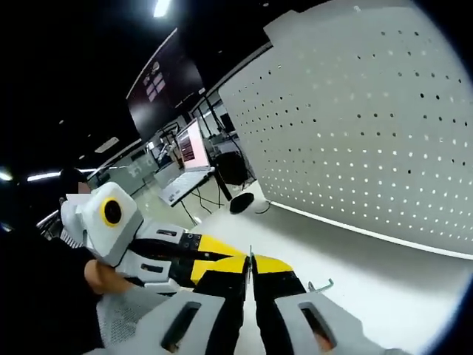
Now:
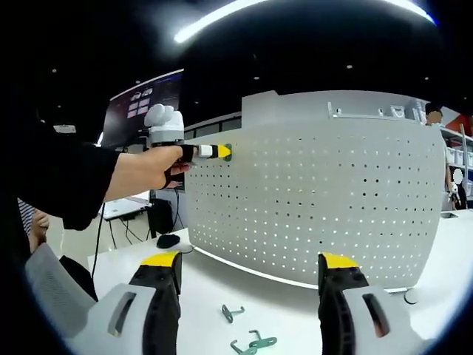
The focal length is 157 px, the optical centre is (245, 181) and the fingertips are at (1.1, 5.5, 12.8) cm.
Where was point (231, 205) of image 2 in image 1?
[291, 148]
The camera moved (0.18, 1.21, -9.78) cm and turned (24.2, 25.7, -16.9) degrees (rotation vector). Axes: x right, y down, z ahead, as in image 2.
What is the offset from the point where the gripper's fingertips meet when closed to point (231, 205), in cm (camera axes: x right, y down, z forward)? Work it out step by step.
In image 1: (291, 148)
Lens distortion: small
With the camera's turn undone = (291, 148) rotated by (-24.2, -25.7, 16.9) degrees = (217, 220)
Shift in y = 220 - 205 = 15 px
Pixels from centre = 220 - 181 = 39 px
Depth = (focal length * move down - pixels from centre * move ahead) / shift = (157 * 1.21 - 39 * (-9.78)) / 15 = (189.97 - (-381.42)) / 15 = 571.39 / 15 = 38.1 cm
Right of the camera = (x - centre x) * depth / focal length = (231 - 245) * 38.1 / 157 = -3.4 cm
Down from the camera = (y - centre y) * depth / focal length = (205 - 181) * 38.1 / 157 = 5.8 cm
From the fingertips = (right, down, depth) - fingertips = (-3.4, 5.8, 38.1) - (1.1, 5.5, 12.8) = (-4.5, 0.3, 25.3) cm
Would the fingertips close on that exact spot? no
